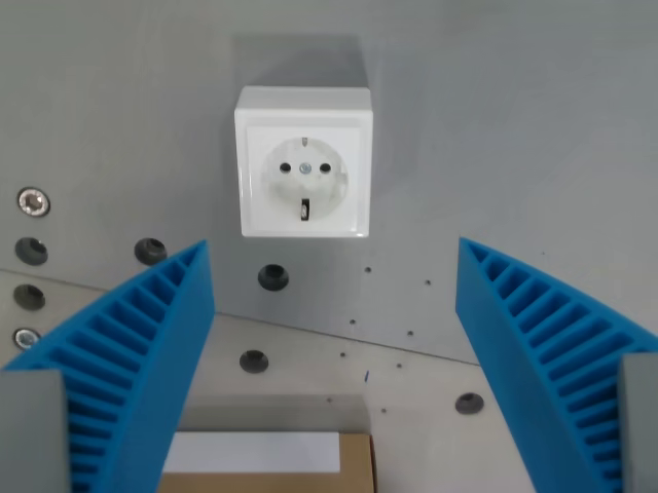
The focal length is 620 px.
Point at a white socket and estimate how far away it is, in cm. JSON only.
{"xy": [302, 138], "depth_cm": 27.7}
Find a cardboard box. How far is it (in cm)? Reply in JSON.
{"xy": [355, 477], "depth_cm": 37.3}
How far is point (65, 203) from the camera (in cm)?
34.0
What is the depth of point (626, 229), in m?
0.347
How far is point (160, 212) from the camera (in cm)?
34.2
